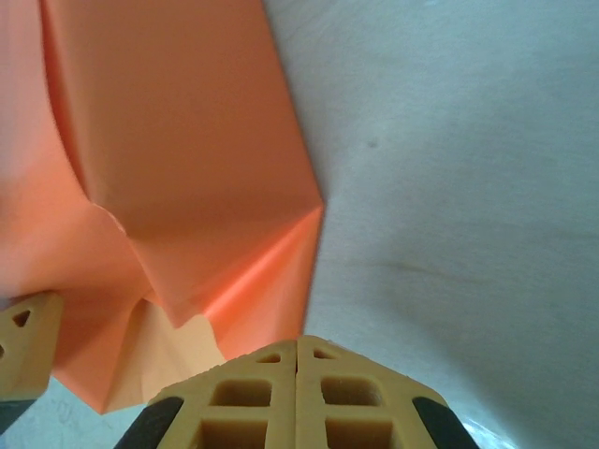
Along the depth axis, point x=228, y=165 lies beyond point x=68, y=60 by 2 cm.
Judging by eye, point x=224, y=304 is 13 cm from the camera.
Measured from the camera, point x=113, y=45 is 9 cm away.
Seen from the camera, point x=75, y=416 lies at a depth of 32 cm.
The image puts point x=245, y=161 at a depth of 10 cm.
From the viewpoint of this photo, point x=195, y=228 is 10 cm away.
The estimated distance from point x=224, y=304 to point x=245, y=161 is 6 cm.
